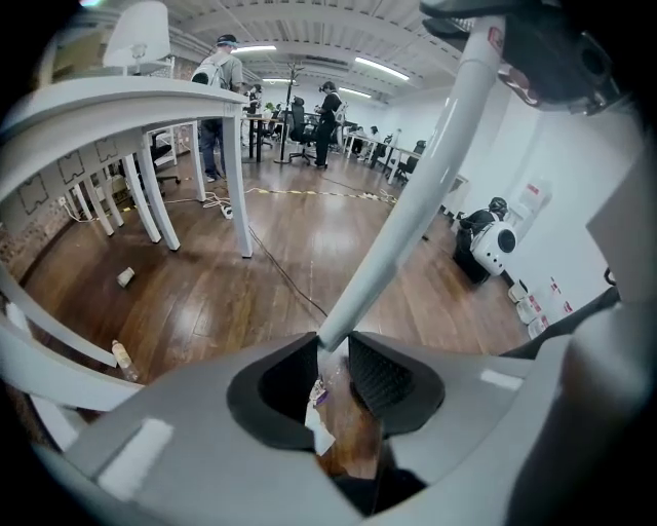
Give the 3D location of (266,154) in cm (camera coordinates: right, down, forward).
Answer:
(-135.6, -223.2, 285.7)

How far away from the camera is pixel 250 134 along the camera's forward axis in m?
2.241

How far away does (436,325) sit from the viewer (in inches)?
29.82

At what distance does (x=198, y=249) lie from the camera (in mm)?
791

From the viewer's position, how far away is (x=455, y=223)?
1.854 metres

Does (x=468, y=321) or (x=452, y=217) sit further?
(x=452, y=217)

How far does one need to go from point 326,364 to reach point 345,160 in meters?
4.579

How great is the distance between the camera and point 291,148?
3530 mm

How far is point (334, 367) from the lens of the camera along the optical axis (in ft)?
1.752

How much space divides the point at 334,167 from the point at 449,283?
9.335 ft

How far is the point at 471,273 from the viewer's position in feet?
3.804

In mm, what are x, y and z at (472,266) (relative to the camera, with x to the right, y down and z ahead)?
(1346, 83, 1147)

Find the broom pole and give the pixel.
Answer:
(411, 204)

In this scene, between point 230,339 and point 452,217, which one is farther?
point 452,217

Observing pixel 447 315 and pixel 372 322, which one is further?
pixel 447 315

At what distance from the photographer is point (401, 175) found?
3448mm

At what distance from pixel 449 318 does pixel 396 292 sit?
40.0 cm

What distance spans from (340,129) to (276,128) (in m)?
3.862
